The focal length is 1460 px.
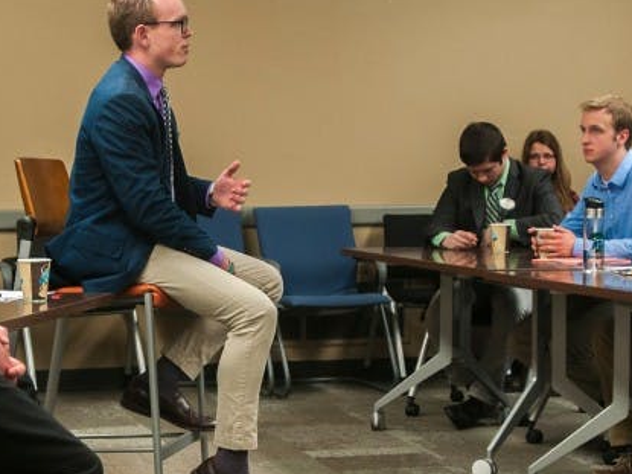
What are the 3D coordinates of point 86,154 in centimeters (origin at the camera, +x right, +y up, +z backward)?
(-65, 23, -413)

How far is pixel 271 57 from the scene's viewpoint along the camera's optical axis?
7490 mm

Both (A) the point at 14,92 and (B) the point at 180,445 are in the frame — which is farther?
(A) the point at 14,92

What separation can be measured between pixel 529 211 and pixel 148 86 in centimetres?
286

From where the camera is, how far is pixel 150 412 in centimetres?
412

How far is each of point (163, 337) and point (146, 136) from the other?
3063 mm

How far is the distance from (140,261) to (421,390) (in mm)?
3377

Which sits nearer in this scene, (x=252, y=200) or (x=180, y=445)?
(x=180, y=445)

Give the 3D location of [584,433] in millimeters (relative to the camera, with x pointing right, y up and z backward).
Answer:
(813, -600, -4506)

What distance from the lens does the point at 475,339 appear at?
6591 mm

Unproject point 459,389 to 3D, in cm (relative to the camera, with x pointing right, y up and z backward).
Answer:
(61, -65, -624)

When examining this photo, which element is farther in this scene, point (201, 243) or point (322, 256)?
point (322, 256)

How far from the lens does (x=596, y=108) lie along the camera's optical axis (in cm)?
537

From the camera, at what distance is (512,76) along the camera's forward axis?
25.8 feet

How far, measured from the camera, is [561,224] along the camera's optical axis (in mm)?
5938

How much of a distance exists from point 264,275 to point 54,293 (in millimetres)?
771

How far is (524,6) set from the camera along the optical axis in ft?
25.9

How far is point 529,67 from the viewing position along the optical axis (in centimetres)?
790

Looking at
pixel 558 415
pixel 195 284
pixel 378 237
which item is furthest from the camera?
pixel 378 237

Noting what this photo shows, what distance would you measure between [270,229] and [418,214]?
0.82 metres

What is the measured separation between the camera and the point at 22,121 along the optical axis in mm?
7064

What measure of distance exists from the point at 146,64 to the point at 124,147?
0.98ft

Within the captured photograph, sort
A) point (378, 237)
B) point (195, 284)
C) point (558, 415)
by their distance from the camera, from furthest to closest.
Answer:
point (378, 237) > point (558, 415) > point (195, 284)
